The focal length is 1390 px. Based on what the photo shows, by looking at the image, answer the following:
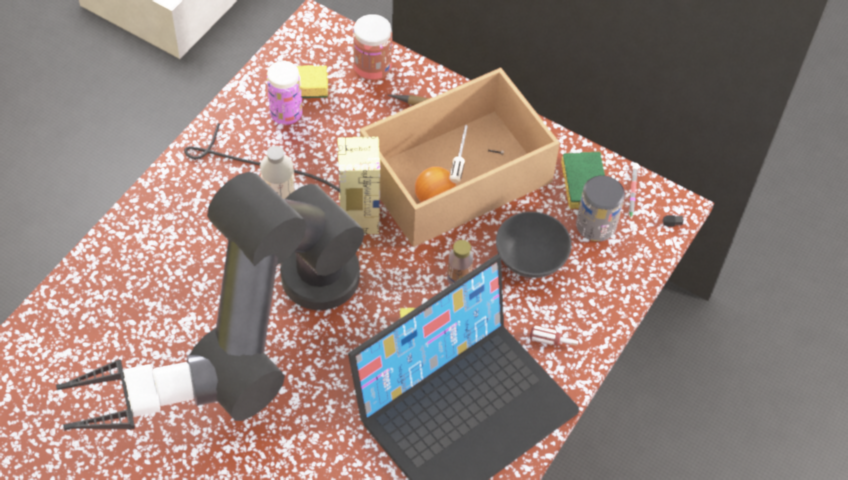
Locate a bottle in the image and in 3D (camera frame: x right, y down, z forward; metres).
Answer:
[459, 261], at (0.061, 0.037, 2.400)

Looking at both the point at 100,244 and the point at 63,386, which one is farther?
the point at 100,244

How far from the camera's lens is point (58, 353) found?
7.756 ft

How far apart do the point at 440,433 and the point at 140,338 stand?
542mm

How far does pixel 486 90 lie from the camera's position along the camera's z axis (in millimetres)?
2610

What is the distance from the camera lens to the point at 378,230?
8.239 feet

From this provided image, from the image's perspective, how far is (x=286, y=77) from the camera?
255.8cm

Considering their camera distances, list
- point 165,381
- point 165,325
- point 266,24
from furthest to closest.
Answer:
point 266,24
point 165,325
point 165,381

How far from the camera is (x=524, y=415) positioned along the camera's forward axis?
7.601 feet

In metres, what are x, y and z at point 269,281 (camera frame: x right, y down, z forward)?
(-0.240, 0.064, 2.162)

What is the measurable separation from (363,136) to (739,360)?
1.302 m

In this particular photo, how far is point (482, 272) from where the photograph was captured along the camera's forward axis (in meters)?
2.263

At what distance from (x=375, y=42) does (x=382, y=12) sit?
1.326 m

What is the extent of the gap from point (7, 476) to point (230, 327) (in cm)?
45.3

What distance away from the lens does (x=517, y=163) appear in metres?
2.474

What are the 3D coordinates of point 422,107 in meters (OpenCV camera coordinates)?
(-0.003, -0.242, 2.540)

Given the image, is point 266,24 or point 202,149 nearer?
point 202,149

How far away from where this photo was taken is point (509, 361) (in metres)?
2.372
